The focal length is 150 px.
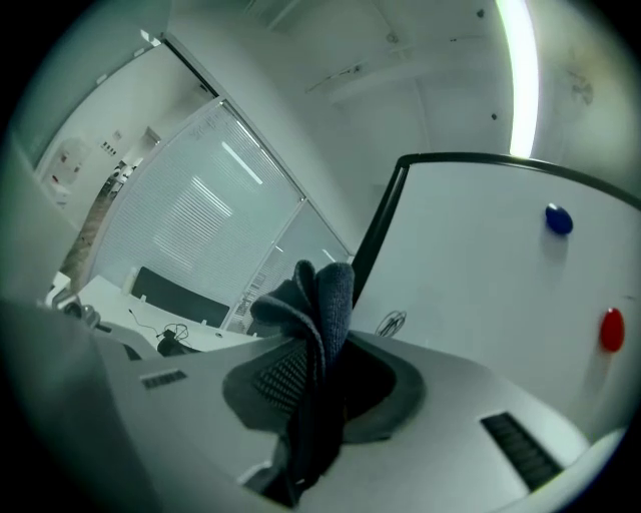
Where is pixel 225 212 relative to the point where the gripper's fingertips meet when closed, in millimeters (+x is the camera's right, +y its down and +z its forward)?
(-826, -415, 987)

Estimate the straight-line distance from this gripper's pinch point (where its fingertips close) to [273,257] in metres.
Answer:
1.526

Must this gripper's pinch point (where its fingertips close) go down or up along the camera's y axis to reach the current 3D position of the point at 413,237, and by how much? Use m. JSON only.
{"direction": "up", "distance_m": 0.068}

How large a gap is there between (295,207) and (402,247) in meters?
1.615

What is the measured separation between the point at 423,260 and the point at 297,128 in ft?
6.102

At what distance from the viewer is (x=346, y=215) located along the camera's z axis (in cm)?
221.8

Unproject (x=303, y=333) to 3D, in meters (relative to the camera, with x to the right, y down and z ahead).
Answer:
(-0.014, 0.047, 0.086)

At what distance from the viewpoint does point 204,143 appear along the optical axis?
81.2 cm

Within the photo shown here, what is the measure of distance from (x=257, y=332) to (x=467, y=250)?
6.210ft

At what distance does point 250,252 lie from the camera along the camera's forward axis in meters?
1.337

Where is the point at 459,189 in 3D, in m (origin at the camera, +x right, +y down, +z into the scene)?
(0.124, -0.063, 0.108)

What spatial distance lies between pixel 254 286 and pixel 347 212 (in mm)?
1608

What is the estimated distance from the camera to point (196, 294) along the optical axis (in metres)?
1.015

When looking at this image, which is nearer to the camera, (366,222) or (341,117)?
(341,117)

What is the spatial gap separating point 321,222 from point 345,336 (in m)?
1.888

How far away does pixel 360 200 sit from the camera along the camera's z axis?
2.381 meters

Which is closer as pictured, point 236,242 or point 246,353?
point 246,353

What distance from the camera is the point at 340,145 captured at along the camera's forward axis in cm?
178.0

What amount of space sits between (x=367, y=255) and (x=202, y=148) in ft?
4.765

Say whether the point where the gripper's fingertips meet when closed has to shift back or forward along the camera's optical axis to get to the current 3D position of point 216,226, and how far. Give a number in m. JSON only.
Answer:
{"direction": "forward", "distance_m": 0.958}

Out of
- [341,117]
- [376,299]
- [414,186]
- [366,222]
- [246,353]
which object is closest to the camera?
[246,353]

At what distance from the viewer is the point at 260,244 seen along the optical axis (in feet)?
4.582

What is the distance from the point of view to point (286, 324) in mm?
92

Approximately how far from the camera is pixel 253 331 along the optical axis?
58.60 inches

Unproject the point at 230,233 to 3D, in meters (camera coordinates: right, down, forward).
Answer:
(-0.820, -0.194, 1.164)

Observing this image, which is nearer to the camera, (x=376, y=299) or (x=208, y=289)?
(x=376, y=299)

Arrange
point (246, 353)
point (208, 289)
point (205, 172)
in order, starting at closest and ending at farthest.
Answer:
point (246, 353), point (205, 172), point (208, 289)
